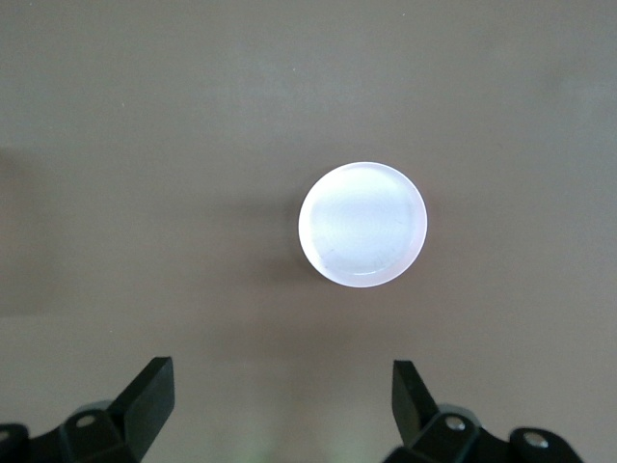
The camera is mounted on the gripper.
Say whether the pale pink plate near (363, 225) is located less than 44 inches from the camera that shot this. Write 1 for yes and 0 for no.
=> 1
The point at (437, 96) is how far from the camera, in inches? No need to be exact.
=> 20 inches
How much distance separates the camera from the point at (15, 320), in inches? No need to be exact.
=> 23 inches
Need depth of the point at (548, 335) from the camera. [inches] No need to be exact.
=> 24 inches
